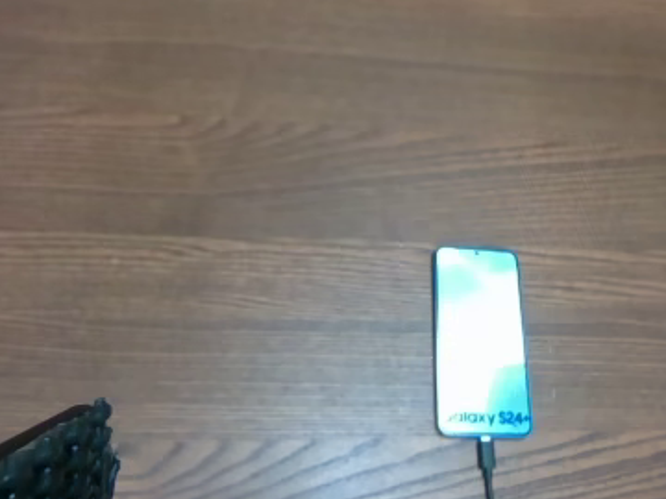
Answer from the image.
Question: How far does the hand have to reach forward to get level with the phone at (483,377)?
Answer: 30.8 centimetres ahead.

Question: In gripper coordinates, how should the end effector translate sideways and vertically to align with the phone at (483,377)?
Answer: It's 6.6 centimetres right and 24.7 centimetres down in the gripper's frame.

